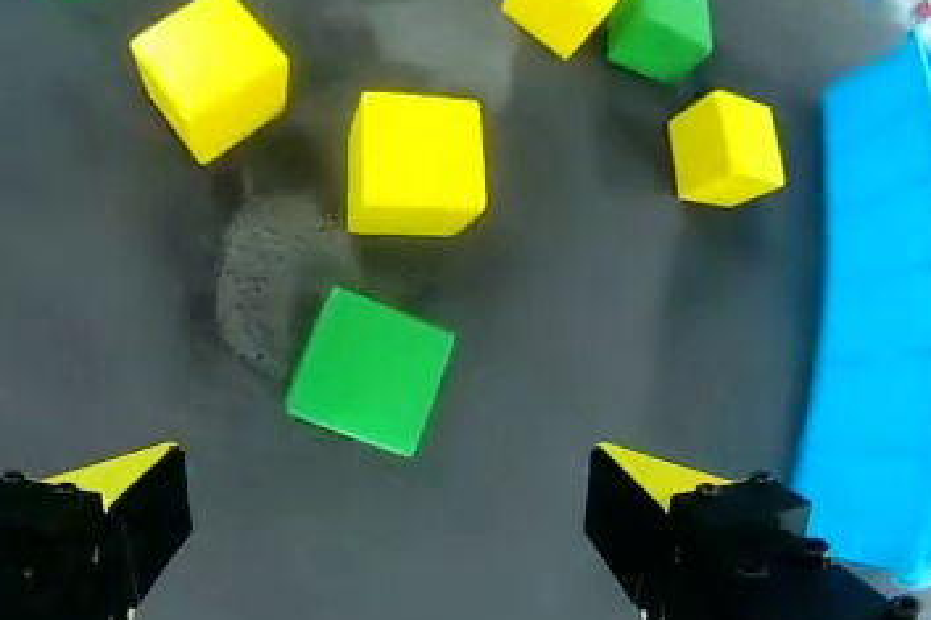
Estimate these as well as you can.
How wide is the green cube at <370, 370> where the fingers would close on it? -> About 30mm.
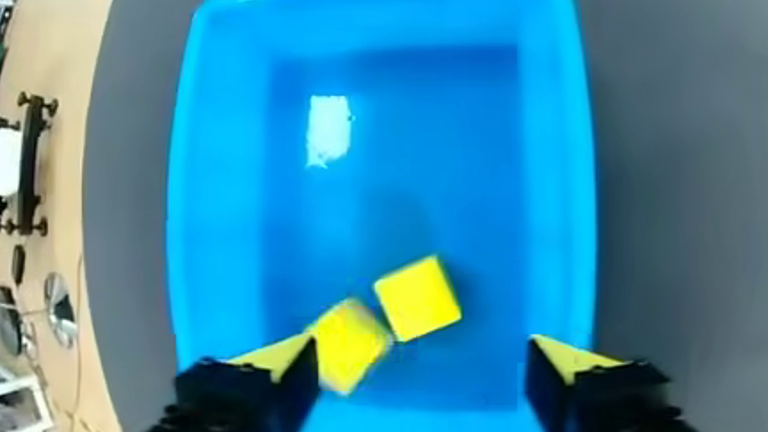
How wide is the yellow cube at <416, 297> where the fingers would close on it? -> About 32mm.
